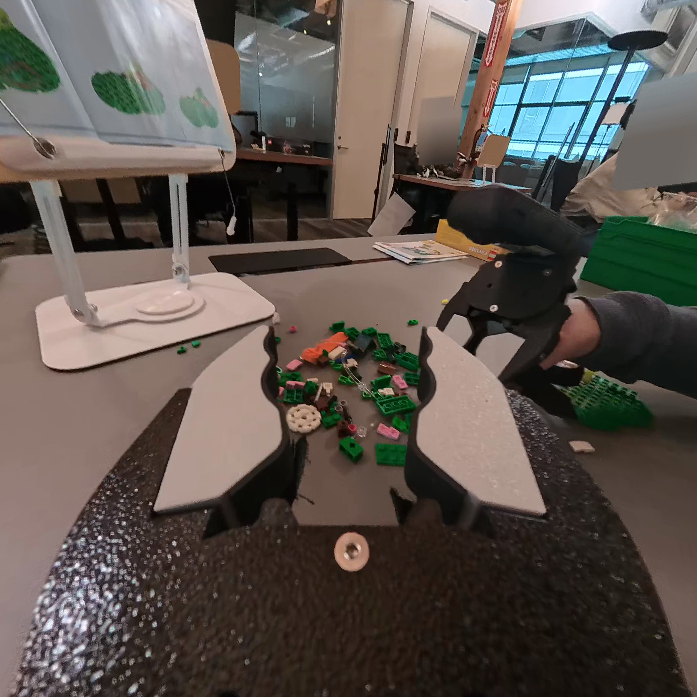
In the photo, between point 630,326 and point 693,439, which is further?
point 693,439

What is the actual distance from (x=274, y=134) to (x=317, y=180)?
75.1 cm

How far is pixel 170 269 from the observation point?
46.3 cm

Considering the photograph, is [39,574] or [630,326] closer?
[39,574]

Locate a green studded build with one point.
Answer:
[611, 403]

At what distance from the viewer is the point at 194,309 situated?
35.1 cm

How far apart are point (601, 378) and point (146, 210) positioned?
4097 millimetres

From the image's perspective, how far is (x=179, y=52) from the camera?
1.006 ft

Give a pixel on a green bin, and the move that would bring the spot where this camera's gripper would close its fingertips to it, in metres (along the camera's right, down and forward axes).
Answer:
(641, 256), offset (0.556, -0.165, 0.411)

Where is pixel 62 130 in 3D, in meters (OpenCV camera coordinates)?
(-0.201, -0.153, 0.206)

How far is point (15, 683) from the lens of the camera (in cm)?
11.4

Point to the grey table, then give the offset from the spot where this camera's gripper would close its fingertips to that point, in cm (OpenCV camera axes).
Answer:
(113, 433), offset (-16.9, 7.0, 6.6)

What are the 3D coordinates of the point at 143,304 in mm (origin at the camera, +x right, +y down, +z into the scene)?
(-238, -52, 340)

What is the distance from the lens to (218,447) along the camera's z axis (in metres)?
0.072

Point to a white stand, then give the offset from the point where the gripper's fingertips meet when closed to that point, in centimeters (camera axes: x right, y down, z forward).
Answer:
[151, 305], offset (-23.0, -4.0, 19.6)

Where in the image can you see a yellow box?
(452, 234)

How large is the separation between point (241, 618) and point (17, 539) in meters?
0.201

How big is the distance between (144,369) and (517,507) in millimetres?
304

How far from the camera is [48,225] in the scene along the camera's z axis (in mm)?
243

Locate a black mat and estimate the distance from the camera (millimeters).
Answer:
[278,260], 550 millimeters

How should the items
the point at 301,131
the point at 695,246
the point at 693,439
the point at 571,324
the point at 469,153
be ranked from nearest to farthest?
the point at 571,324, the point at 693,439, the point at 695,246, the point at 469,153, the point at 301,131

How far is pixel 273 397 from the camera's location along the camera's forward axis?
104 millimetres

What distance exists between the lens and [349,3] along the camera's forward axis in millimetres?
3159
